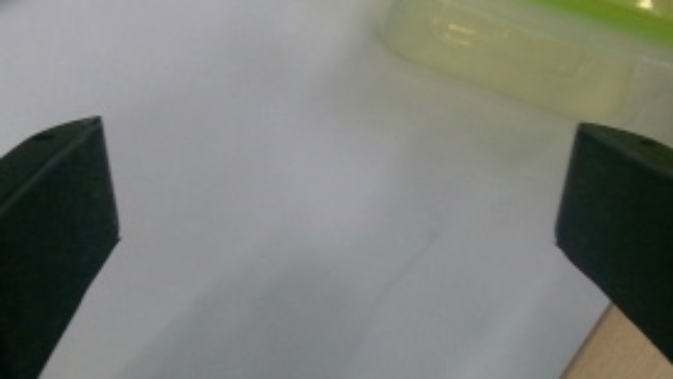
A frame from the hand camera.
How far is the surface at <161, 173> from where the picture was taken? 5.9 inches
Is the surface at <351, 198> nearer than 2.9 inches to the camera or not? No
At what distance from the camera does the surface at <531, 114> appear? 6.8 inches
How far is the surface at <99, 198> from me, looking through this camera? 3.6 inches
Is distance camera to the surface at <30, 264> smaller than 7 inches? Yes
